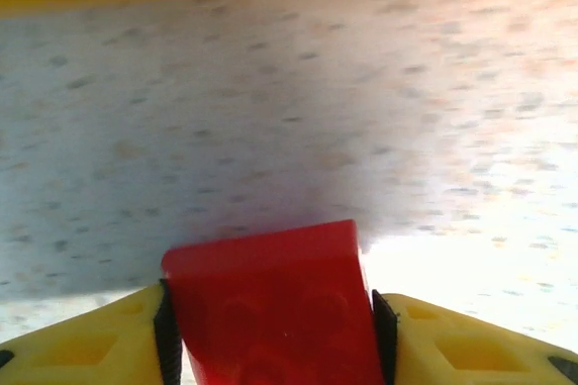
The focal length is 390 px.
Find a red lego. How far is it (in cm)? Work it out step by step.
Pixel: (280, 297)
Edges: (184, 341), (370, 306)
Apparent size = sqrt((370 - 184)**2 + (341 - 306)**2) = 189 px
Real size ~ 4.0 cm
Distance = focal length * real size / apparent size = 390 * 4.0 / 189 = 8.3 cm
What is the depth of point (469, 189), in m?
0.10
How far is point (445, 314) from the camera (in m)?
0.08
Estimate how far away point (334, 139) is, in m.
0.10
